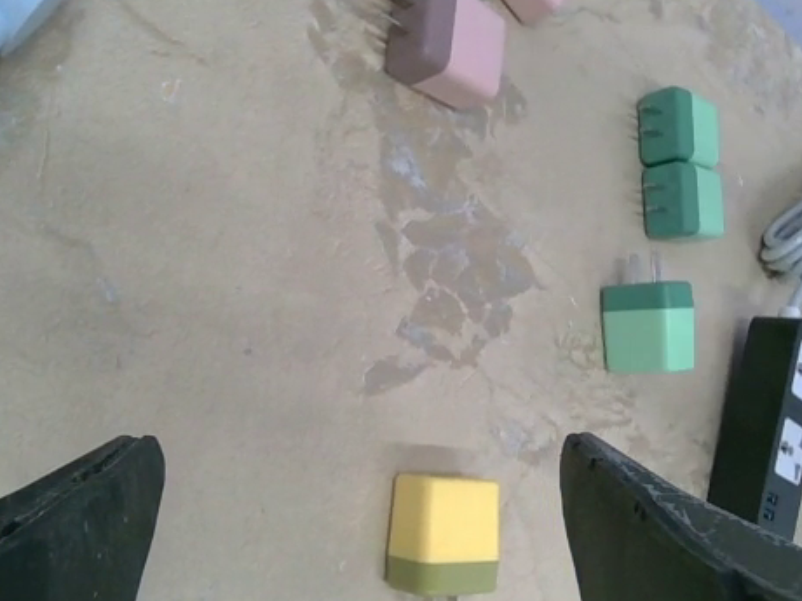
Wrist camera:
**Question:** If the yellow plug near <443, 509> is towed to the left on screen, is it being pulled toward the dark green plug near <675, 114>?
**Answer:** no

**Question:** The dark green plug near <675, 114> is not as close as the yellow plug near <443, 509> to which side edge of the photo, right or left?
**Answer:** left

